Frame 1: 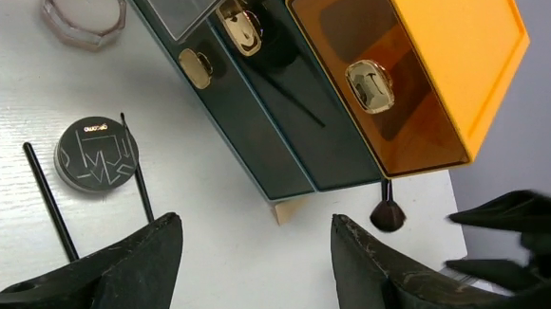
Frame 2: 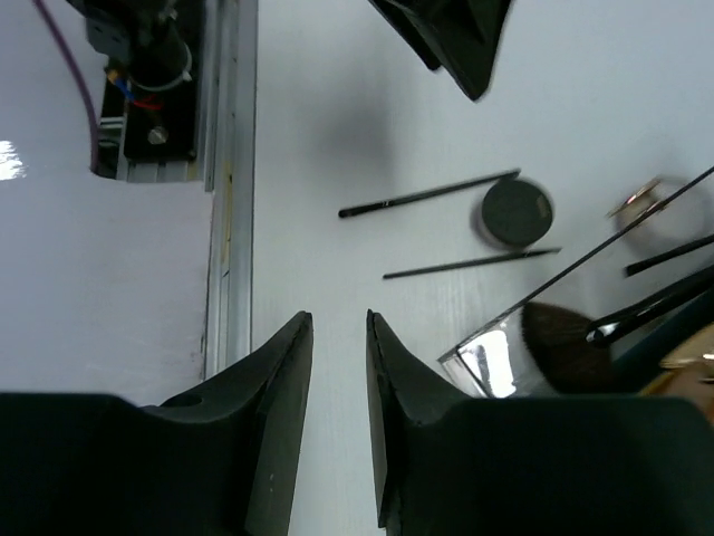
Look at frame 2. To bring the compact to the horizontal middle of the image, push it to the left.
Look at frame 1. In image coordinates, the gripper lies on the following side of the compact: right.
